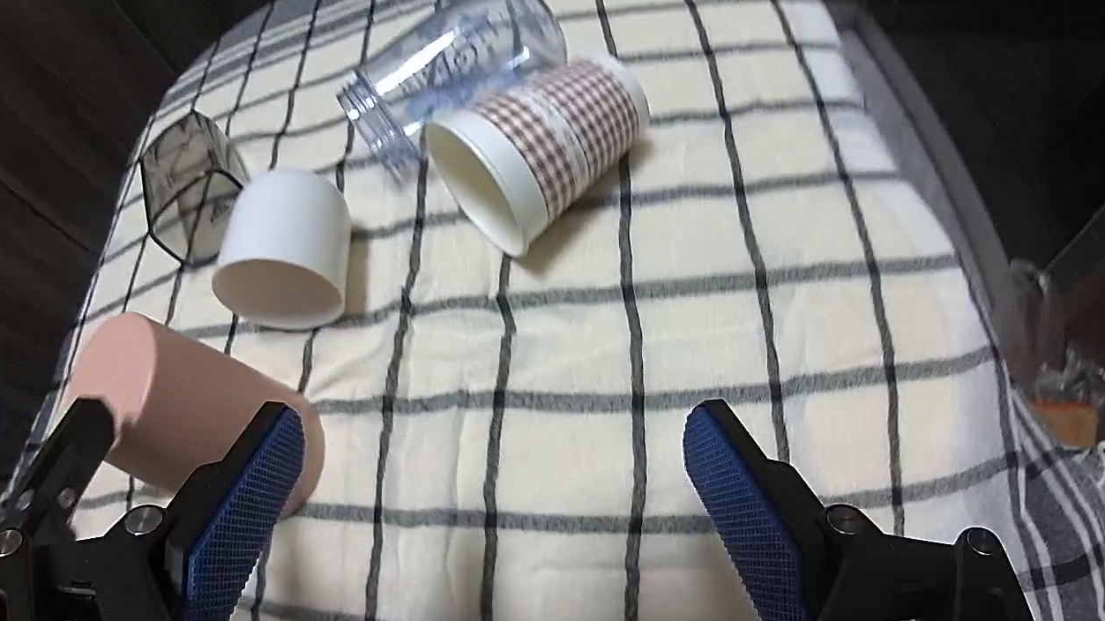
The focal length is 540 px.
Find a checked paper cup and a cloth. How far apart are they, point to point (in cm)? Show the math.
Checked paper cup: pixel (526, 150), depth ≈ 22.2 cm
Cloth: pixel (502, 601), depth ≈ 18.8 cm
Gap in the image plane ≈ 18.3 cm
Depth gap = 22.2 - 18.8 = 3.4 cm
Distance = √(gap in the image plane² + depth gap²) = √(18.3² + 3.4²) = 18.6 cm
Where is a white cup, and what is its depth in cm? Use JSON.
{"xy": [281, 270], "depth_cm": 23.3}
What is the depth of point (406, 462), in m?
0.227
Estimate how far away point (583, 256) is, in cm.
25.7
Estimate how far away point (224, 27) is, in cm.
87.7
